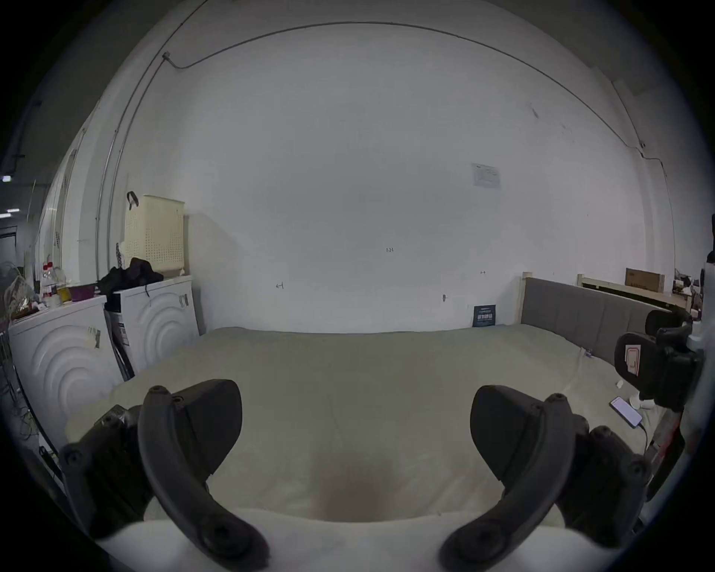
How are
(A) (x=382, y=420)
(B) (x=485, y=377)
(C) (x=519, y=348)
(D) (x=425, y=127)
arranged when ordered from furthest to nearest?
(D) (x=425, y=127), (C) (x=519, y=348), (B) (x=485, y=377), (A) (x=382, y=420)

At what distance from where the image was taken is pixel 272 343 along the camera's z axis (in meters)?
1.022

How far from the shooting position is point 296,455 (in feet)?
1.190

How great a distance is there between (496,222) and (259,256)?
1.521m

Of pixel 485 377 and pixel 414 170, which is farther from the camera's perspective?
pixel 414 170

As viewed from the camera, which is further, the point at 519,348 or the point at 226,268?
the point at 226,268

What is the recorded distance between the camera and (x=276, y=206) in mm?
1136

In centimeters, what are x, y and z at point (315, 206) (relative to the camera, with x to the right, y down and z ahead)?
(-24.4, -46.2, 113.9)

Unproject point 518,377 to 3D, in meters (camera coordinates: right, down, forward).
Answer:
(0.589, 0.334, 0.583)

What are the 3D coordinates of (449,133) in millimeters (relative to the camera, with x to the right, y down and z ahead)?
(599, -1009, 1064)

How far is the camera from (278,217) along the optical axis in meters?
1.146

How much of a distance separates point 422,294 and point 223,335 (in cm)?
120.5

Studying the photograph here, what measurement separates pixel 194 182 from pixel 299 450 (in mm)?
1673

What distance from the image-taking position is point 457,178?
111.6 centimetres

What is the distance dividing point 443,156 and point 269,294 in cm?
138.6

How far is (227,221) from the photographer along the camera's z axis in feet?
3.747

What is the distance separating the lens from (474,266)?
1198 millimetres

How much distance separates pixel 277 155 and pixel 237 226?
50.8cm

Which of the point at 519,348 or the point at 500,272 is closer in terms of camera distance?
the point at 519,348

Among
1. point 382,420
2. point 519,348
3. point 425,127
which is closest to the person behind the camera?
point 382,420

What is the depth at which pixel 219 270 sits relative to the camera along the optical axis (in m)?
1.188

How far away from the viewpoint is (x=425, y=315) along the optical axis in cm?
123.7

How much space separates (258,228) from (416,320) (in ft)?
3.624
